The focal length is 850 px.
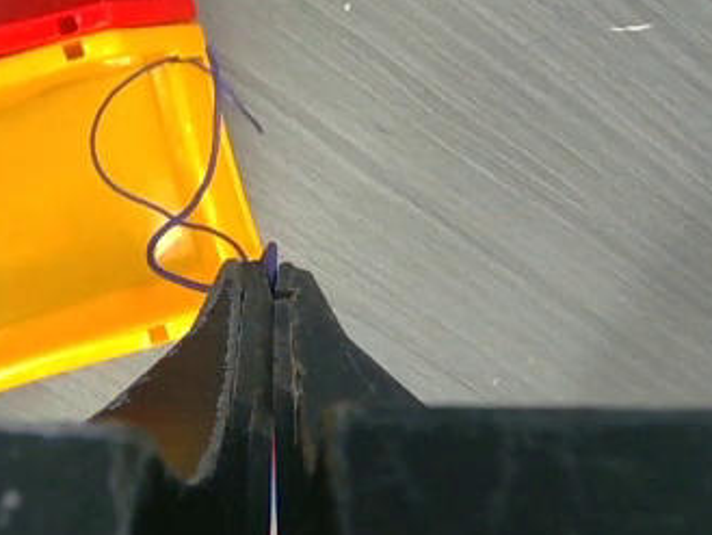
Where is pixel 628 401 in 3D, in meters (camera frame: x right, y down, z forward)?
(0.149, 0.073, 0.489)

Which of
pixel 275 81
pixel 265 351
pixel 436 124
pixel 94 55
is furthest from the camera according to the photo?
pixel 436 124

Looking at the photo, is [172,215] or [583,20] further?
[583,20]

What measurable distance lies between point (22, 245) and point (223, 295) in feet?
0.920

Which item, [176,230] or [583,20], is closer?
[176,230]

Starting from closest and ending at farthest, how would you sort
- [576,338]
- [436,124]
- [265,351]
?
1. [265,351]
2. [436,124]
3. [576,338]

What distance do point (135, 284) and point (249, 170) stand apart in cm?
7.7

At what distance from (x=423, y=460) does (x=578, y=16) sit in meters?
0.451

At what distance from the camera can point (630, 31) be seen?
459 millimetres

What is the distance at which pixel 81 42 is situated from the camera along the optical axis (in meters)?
0.301

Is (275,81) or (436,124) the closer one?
(275,81)

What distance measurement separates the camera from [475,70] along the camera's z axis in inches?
17.12

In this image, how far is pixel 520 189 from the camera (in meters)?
0.452

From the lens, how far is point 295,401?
9.1cm

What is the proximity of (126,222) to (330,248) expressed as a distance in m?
0.101

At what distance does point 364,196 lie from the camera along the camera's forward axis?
42.6 centimetres

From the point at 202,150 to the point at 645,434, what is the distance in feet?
1.099

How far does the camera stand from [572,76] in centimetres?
45.2

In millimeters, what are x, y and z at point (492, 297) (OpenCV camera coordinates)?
(70, 15, 455)

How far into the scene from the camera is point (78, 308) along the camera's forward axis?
1.253 feet

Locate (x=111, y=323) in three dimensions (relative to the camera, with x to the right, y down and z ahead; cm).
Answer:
(-9.9, 2.3, 34.0)

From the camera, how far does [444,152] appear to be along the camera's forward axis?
1.431ft

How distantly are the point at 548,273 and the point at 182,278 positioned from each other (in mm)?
198
